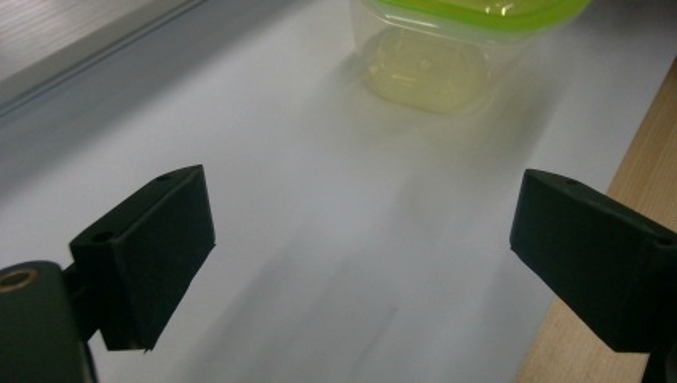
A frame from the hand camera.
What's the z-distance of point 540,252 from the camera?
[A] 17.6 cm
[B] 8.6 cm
B
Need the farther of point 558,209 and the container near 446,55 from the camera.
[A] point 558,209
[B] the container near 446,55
B
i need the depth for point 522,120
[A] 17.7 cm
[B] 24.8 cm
A
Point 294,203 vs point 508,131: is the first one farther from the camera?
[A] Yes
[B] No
B
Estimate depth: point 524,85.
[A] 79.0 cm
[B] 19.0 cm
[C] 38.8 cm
B
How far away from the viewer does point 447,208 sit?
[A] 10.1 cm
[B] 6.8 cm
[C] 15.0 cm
C
